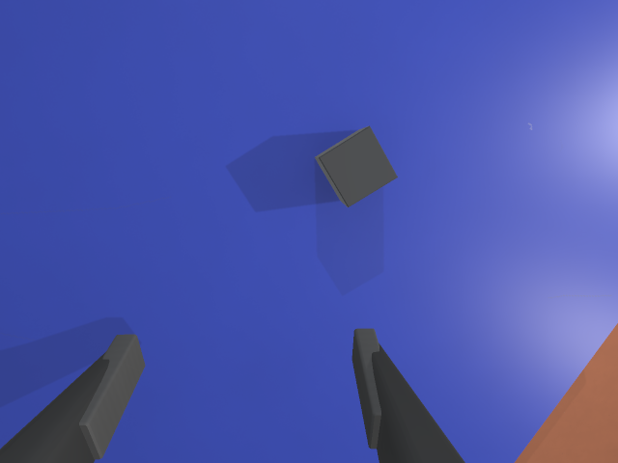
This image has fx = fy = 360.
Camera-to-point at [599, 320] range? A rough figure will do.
20 centimetres

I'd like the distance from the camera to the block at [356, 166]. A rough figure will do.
15 centimetres

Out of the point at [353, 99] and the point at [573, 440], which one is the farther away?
The point at [573, 440]

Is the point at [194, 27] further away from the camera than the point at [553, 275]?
No

